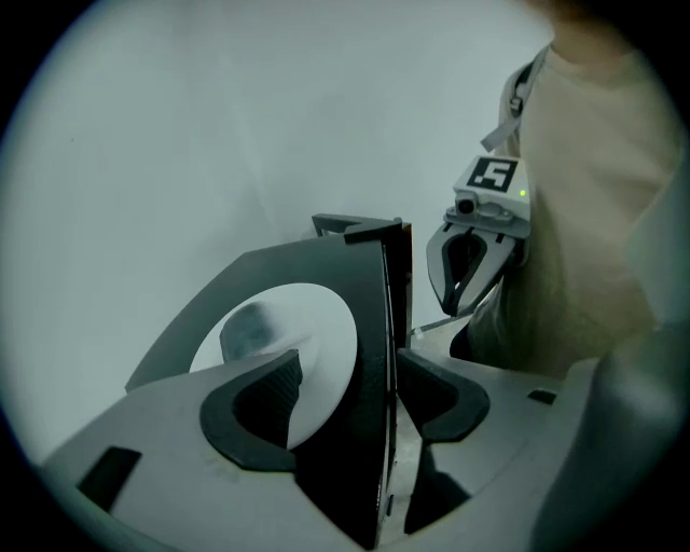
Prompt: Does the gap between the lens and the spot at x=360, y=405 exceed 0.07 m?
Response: yes

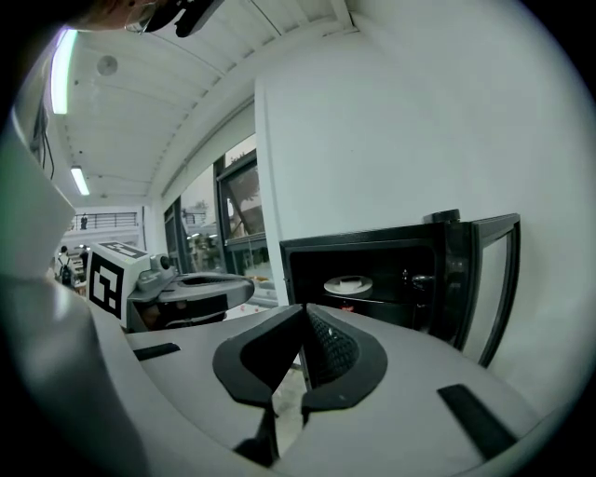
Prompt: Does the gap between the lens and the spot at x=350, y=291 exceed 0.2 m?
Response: yes

